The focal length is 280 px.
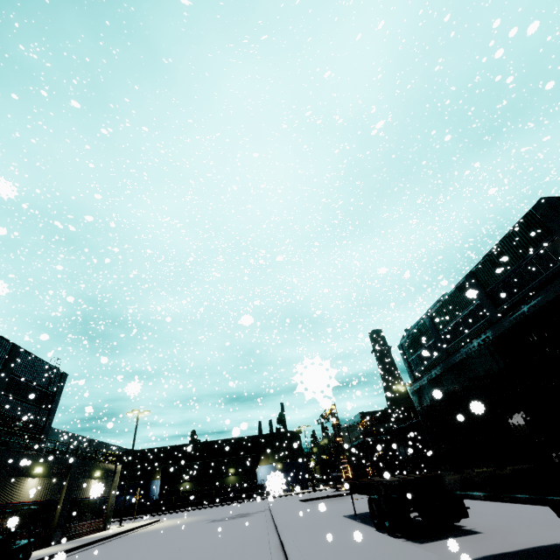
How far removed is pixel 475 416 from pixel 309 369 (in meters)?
6.97

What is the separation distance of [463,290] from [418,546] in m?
23.5

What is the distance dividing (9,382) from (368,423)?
4973 cm

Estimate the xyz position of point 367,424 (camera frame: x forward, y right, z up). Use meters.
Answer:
(48.34, 15.03, -25.00)

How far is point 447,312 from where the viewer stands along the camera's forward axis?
94.8 feet

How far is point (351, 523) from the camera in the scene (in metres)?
10.5

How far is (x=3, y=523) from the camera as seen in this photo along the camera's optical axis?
51.1 ft

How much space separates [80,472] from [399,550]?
26.1 meters

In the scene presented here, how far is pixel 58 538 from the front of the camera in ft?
62.6

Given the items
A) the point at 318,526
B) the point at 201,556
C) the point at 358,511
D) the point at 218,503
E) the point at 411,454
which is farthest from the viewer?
the point at 218,503

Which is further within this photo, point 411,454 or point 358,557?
point 411,454

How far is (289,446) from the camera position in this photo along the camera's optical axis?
200 feet

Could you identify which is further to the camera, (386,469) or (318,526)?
(386,469)

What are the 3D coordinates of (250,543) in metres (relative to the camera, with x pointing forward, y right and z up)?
(11.18, -1.17, -10.53)

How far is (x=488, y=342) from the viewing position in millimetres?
5621

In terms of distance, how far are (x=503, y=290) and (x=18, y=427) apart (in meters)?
44.4

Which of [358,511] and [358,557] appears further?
[358,511]

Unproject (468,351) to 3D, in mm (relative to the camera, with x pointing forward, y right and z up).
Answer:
(6176, 4159, -1573)

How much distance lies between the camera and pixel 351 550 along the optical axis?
22.5ft

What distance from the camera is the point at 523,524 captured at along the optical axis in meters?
9.10

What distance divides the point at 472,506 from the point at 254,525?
38.3 ft

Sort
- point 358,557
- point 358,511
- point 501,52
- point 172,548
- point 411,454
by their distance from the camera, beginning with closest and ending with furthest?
point 501,52
point 358,557
point 172,548
point 358,511
point 411,454

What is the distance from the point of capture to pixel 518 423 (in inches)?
201
